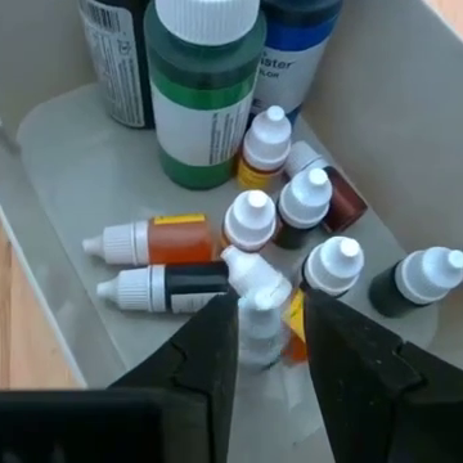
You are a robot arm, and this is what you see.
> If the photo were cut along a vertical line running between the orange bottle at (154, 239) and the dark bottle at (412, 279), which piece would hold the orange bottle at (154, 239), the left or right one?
left
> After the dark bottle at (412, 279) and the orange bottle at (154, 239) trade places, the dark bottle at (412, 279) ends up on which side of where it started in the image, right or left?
left
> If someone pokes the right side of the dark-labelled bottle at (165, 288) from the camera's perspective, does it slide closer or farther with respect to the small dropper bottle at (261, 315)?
farther
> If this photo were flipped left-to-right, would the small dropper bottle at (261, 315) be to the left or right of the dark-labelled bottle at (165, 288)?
left
